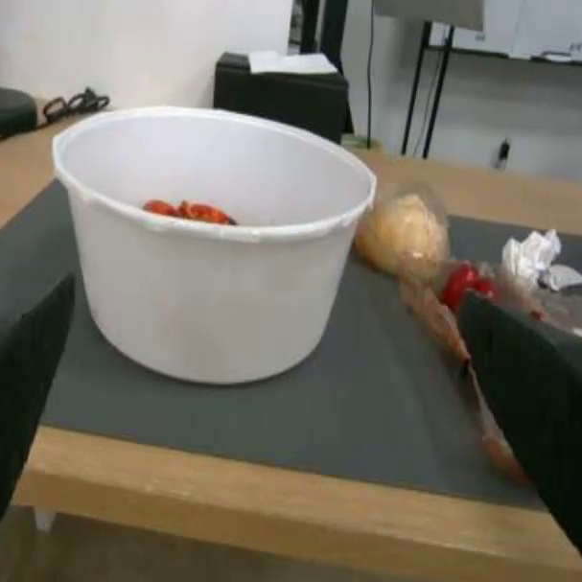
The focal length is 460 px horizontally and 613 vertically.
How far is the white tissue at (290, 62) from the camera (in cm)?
71.0
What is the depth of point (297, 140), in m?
0.402
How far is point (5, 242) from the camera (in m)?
0.398
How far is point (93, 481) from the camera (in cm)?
23.9
